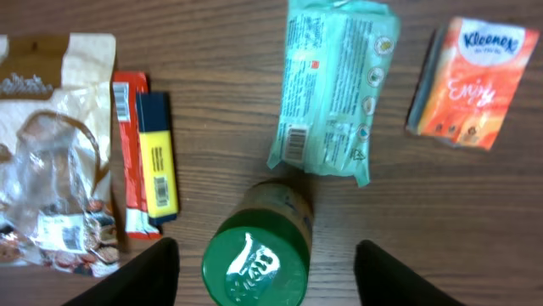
lateral correction for the orange packet located at (481, 50): right
side shift to align with the can (inches): 0.3 to the left
Wrist-cam up/down from the gripper's centerline toward the can: down
